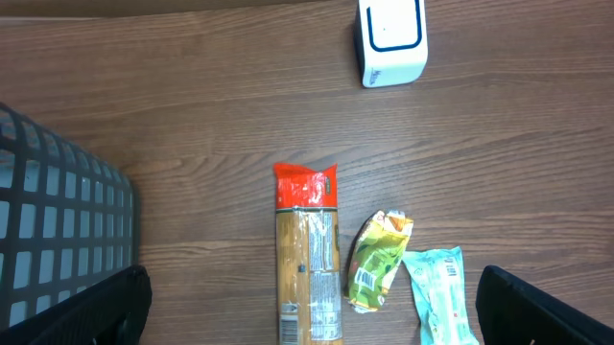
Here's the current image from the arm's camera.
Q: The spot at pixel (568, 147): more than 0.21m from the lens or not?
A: yes
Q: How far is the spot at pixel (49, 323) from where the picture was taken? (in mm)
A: 62
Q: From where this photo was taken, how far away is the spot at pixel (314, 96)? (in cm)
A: 48.5
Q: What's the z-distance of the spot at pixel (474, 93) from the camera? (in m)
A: 0.482
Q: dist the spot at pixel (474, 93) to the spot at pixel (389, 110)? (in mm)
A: 137
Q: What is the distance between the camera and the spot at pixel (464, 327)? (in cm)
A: 39.6
